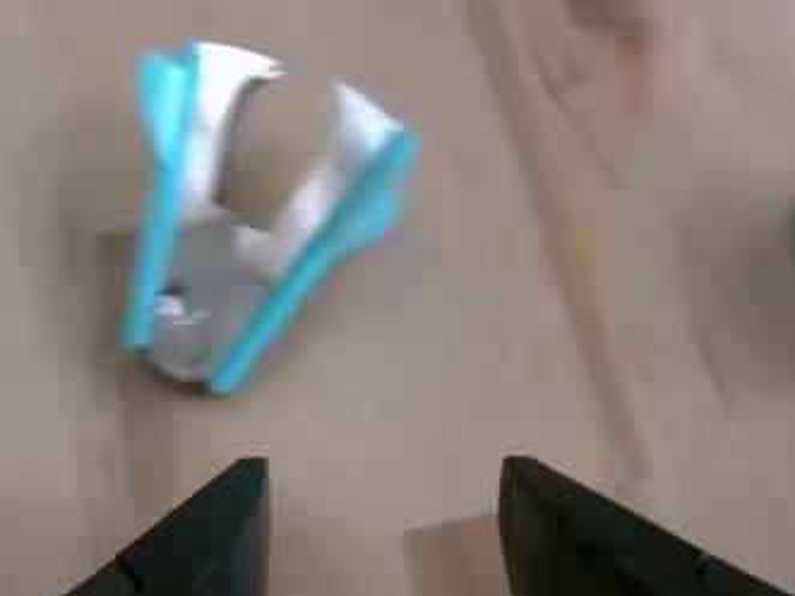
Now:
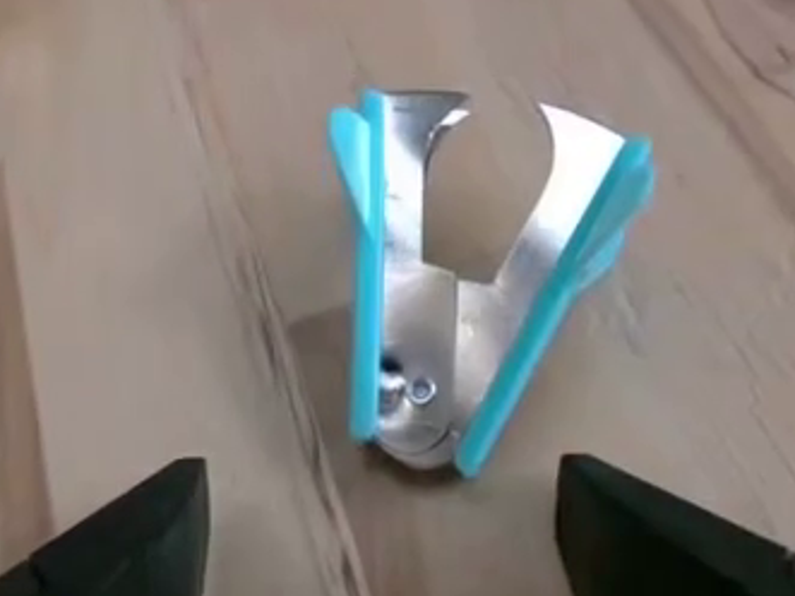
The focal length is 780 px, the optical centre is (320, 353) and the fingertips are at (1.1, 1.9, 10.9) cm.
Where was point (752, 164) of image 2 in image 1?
[523, 166]
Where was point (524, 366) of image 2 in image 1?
[278, 310]
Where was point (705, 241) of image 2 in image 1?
[472, 226]
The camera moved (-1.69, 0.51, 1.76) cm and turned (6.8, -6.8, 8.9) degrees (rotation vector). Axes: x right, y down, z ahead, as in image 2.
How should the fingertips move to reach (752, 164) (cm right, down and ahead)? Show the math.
Match in image 1: (523, 166)
Lens distortion: small
Corrected for the turn = (523, 166) rotated by (-6.8, 6.8, -8.9) degrees = (594, 220)
Disparity in x = 594 - 752 = -158 px
Pixels from centre = 594 - 320 = 274 px
Depth = (focal length × move right - pixels from centre × move ahead) / disparity = (780 × (-1.69) - 274 × 1.76) / (-158) = (-1318.2 - 482.24) / (-158) = -1800.44 / (-158) = 11.4 cm
Right of the camera = (x - centre x) × depth / focal length = (752 - 320) × 11.4 / 780 = 6.3 cm
Down from the camera = (y - centre y) × depth / focal length = (164 - 353) × 11.4 / 780 = -2.8 cm
From the fingertips = (right, down, depth) - fingertips = (6.3, -2.8, 11.4) - (1.1, 1.9, 10.9) = (5.2, -4.7, 0.5) cm
Between the fingers? no
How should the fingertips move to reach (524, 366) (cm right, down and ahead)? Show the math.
Match in image 1: (278, 310)
Lens distortion: small
Corrected for the turn = (278, 310) rotated by (-6.8, 6.8, -8.9) degrees = (371, 402)
Disparity in x = 371 - 524 = -153 px
Pixels from centre = 371 - 320 = 51 px
Depth = (focal length × move right - pixels from centre × move ahead) / disparity = (780 × (-1.69) - 51 × 1.76) / (-153) = (-1318.2 - 89.76) / (-153) = -1407.96 / (-153) = 9.2 cm
Right of the camera = (x - centre x) × depth / focal length = (524 - 320) × 9.2 / 780 = 2.4 cm
Down from the camera = (y - centre y) × depth / focal length = (366 - 353) × 9.2 / 780 = 0.2 cm
From the fingertips = (right, down, depth) - fingertips = (2.4, 0.2, 9.2) - (1.1, 1.9, 10.9) = (1.3, -1.7, -1.7) cm
Between the fingers? no
